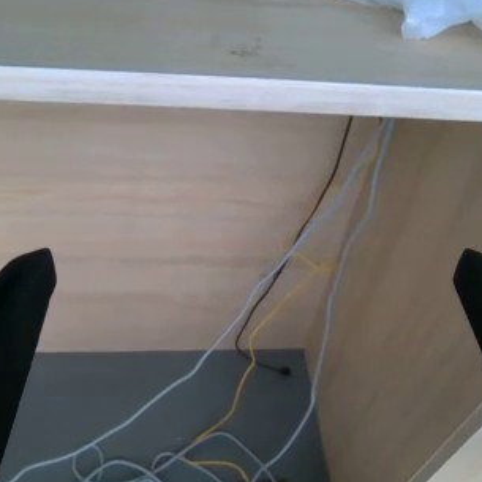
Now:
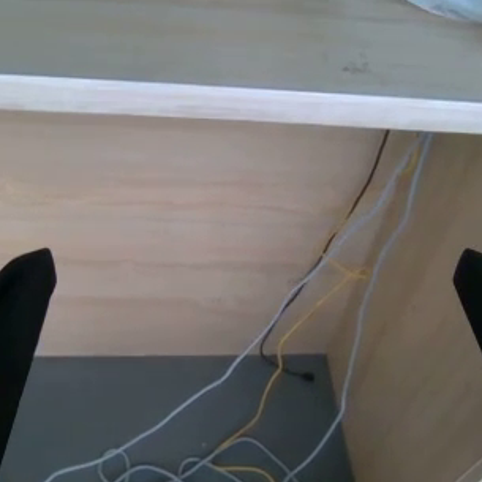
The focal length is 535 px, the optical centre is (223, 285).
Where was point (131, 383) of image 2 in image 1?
[107, 378]
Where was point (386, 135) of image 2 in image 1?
[349, 122]
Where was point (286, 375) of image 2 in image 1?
[262, 369]
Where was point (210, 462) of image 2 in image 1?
[184, 456]
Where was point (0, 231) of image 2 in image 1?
out of view
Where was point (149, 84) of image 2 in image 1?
[24, 66]
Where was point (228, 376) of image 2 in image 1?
[197, 370]
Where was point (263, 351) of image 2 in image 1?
[238, 346]
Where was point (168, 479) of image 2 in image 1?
[141, 474]
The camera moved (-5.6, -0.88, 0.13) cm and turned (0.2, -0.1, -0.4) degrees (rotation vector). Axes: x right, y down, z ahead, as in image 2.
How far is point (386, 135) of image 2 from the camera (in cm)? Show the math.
Same point in image 1: (349, 122)
Lens distortion: small
With the camera's turn undone = (349, 122) rotated by (-0.2, 0.1, 0.4) degrees = (351, 125)
Parallax in x = 351 - 386 = -35 px
Pixels from centre = 351 - 223 = 128 px
Depth = (focal length * move right - pixels from centre * move ahead) / parallax = (535 * (-5.6) - 128 * 0.13) / (-35) = (-2996 - 16.64) / (-35) = -3012.64 / (-35) = 86.1 cm
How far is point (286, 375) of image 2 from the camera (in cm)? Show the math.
Same point in image 1: (262, 369)
Lens distortion: small
With the camera's turn undone = (262, 369) rotated by (-0.2, 0.1, 0.4) degrees = (262, 371)
Parallax in x = 262 - 286 = -24 px
Pixels from centre = 262 - 223 = 39 px
Depth = (focal length * move right - pixels from centre * move ahead) / parallax = (535 * (-5.6) - 39 * 0.13) / (-24) = (-2996 - 5.07) / (-24) = -3001.07 / (-24) = 125.0 cm
